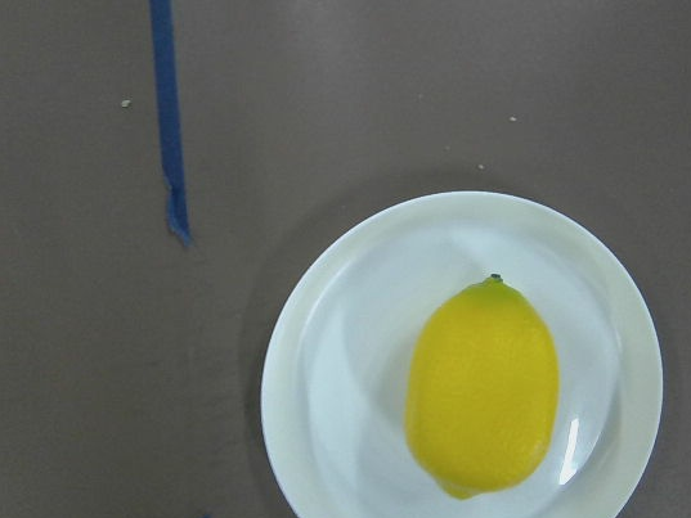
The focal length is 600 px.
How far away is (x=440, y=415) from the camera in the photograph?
269 mm

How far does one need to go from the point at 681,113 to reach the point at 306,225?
192mm

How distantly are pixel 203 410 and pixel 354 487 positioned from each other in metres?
0.080

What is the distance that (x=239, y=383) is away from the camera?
289mm

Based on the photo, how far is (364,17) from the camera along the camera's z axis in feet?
0.924

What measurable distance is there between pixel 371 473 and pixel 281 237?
0.394 ft

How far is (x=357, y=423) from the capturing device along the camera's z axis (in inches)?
11.15

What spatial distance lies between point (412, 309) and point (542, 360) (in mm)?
64

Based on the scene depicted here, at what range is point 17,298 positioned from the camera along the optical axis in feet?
0.936

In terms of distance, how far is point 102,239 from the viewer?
0.933ft

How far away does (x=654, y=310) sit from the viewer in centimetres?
29.0

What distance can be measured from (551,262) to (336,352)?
0.110 metres

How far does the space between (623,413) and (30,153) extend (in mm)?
304

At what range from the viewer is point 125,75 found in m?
0.281

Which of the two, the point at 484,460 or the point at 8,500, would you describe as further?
the point at 8,500

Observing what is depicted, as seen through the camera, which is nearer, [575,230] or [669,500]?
[575,230]

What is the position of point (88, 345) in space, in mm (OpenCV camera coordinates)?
(-121, 41, 287)

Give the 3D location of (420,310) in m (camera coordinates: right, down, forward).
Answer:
(0.035, 0.024, 0.282)

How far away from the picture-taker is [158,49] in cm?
28.1

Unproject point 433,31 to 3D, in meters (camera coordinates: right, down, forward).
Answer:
(0.042, -0.109, 0.282)
